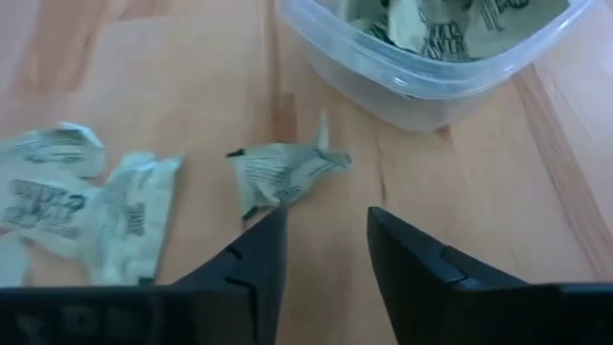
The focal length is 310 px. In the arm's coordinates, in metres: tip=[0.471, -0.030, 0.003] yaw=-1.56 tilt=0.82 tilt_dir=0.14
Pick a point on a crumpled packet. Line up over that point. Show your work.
Crumpled packet: at (283, 172)
Where the gripper would land: (335, 231)
Error right in the image ~ -0.018 m
Error up in the image ~ 0.020 m
Image right, in the arm's axes = (cos(yaw), sin(yaw)) = (cos(-1.56), sin(-1.56)) = (0.011, -1.000)
Image up, in the arm's axes = (-sin(yaw), cos(yaw)) = (1.000, 0.011)
Move = error right * image right + error up * image up = -0.018 * (0.011, -1.000) + 0.020 * (1.000, 0.011) = (0.020, 0.018) m
Goal = tip + move = (0.471, -0.030) + (0.020, 0.018) = (0.491, -0.012) m
Distance to move = sqrt(0.020**2 + 0.018**2) = 0.027 m
Lined up to begin with (within 0.02 m)? 0.027 >= 0.02, so no
